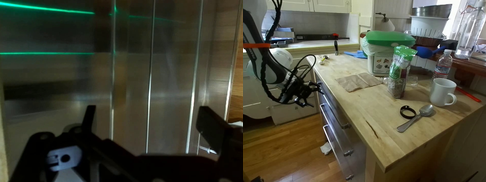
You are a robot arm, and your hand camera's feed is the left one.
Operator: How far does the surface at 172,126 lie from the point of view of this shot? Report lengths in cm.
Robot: about 33.0 centimeters
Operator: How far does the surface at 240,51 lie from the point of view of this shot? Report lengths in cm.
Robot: about 79.8 centimeters
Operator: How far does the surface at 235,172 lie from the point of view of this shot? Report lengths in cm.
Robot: about 7.7 centimeters
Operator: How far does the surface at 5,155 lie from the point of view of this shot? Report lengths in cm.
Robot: about 11.3 centimeters
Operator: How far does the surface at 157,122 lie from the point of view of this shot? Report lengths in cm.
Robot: about 30.3 centimeters
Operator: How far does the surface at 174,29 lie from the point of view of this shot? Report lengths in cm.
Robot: about 29.6 centimeters
